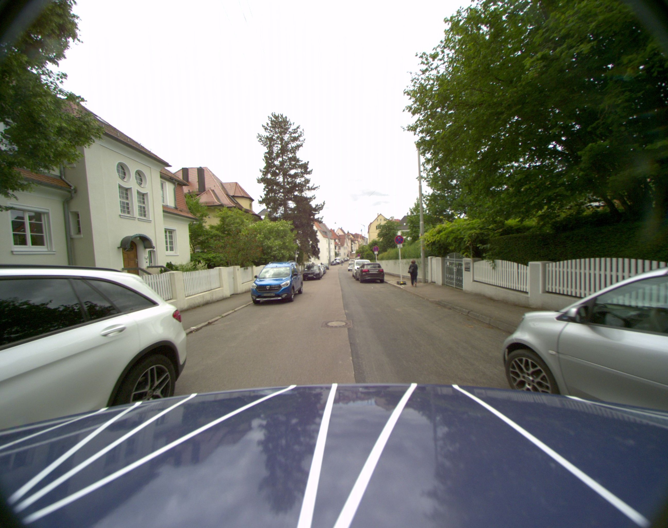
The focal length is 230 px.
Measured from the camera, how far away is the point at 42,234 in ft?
31.3

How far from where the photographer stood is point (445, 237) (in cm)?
1097

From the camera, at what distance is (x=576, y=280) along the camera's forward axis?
18.5 feet

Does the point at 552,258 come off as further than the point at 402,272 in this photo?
No

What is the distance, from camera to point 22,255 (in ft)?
28.7

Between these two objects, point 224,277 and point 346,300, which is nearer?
point 346,300

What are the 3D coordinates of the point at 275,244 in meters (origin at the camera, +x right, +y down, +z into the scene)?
(-5.04, -1.89, 19.75)

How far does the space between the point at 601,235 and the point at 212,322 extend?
11154mm

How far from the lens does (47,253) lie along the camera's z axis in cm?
962

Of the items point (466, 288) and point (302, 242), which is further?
point (302, 242)

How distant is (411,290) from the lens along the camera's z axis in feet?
44.9

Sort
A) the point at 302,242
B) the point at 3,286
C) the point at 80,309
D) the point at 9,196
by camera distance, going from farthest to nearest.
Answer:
1. the point at 302,242
2. the point at 3,286
3. the point at 9,196
4. the point at 80,309

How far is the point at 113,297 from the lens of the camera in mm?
2319

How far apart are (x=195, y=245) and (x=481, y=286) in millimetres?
22034

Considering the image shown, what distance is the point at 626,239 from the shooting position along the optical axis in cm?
491

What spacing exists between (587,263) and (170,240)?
21.5 meters

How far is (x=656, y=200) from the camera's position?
18.1ft

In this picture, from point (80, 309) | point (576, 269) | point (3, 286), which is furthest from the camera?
point (3, 286)

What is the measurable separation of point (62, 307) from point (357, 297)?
10793 mm

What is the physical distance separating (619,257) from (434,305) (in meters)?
5.08

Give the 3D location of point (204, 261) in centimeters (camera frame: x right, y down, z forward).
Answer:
(-1073, -41, 1918)

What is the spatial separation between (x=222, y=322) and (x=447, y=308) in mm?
7743

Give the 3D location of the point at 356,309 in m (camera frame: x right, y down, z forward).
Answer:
(0.79, 1.62, 8.84)
